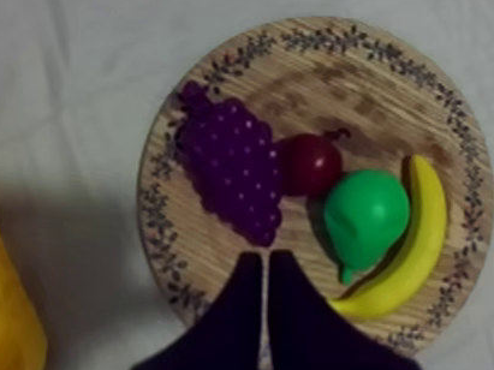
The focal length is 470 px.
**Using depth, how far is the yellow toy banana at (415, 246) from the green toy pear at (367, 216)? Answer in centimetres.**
6.5 centimetres.

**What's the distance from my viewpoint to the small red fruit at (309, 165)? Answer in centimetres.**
35.8 centimetres.

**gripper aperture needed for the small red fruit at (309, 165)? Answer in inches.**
1.9 inches.

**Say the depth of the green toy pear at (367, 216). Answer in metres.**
0.342 metres.

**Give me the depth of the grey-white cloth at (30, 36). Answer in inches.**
15.1 inches.

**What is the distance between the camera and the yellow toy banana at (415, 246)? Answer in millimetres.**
370 millimetres.

